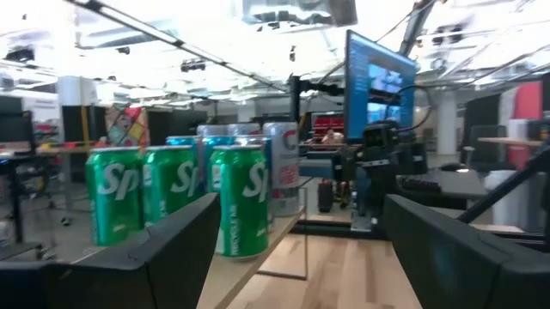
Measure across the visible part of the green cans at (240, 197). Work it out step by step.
True size ≈ 11.6 cm
Opposite edges: (240, 145), (240, 257)
Apparent size = 257 - 145 = 112 px
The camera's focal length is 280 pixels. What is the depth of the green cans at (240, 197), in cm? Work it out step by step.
Distance = focal length * true size / apparent size = 280 * 11.6 / 112 = 29.0 cm
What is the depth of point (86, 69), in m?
4.339
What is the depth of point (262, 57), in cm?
451.8
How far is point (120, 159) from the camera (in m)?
0.318
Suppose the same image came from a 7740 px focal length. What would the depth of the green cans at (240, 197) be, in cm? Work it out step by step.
Distance = focal length * true size / apparent size = 7740 * 11.6 / 112 = 801.6 cm
